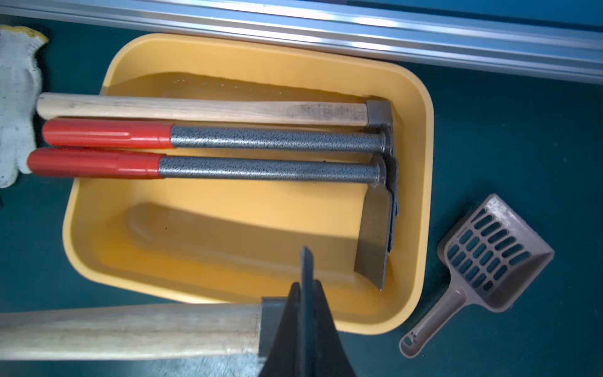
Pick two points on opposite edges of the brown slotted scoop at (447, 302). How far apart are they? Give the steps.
Actual span: about 19.3 cm
Edges: (401, 351), (524, 221)
Span in the image = sqrt((524 - 401)^2 + (351 - 221)^2) = 179 px
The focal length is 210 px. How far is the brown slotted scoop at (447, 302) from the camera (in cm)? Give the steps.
Depth = focal length * actual span / span in the image = 210 * 19.3 / 179 = 22.6 cm
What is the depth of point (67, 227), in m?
0.21
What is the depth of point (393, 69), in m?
0.21
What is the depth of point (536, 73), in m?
0.22
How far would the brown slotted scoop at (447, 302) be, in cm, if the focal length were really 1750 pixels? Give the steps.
Depth = focal length * actual span / span in the image = 1750 * 19.3 / 179 = 188.7 cm
